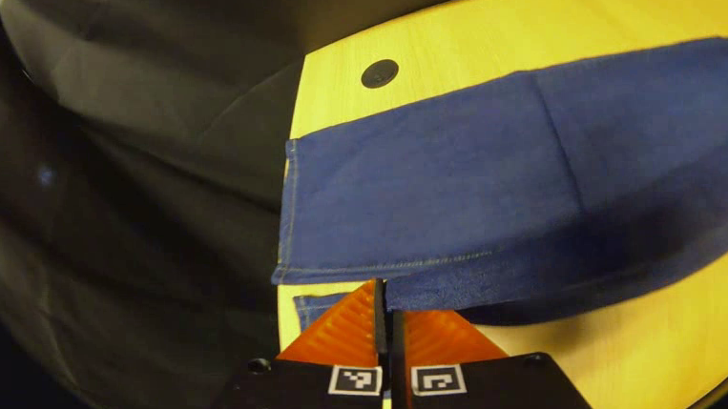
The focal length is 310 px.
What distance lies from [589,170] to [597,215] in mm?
36

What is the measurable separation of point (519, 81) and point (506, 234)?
13.5 centimetres

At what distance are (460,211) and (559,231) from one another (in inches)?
2.67

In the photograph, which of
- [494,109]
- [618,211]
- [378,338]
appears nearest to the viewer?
[378,338]

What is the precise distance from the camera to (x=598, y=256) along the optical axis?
140 millimetres

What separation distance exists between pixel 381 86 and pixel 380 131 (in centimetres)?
6.0

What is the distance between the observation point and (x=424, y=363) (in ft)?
0.26

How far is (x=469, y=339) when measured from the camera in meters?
0.09

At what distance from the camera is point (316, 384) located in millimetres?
65

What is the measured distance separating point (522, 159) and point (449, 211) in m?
0.06

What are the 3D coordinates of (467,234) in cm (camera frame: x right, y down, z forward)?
(6.6, 2.3, 18.9)

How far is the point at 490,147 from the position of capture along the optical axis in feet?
0.65

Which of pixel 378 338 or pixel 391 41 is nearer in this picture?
pixel 378 338

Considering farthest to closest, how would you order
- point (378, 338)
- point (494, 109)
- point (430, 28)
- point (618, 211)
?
point (430, 28) > point (494, 109) > point (618, 211) > point (378, 338)

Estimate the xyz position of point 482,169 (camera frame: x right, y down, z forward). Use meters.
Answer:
(0.081, -0.026, 0.198)

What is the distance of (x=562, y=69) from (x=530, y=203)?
0.419ft

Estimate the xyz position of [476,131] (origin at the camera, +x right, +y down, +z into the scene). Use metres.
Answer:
(0.083, -0.060, 0.208)

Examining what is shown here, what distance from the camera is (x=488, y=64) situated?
21.7 centimetres

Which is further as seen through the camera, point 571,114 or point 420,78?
point 420,78

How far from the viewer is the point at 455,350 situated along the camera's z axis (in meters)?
0.08

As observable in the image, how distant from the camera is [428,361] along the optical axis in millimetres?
79

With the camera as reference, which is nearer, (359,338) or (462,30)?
(359,338)

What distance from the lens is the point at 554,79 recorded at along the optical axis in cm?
18.1
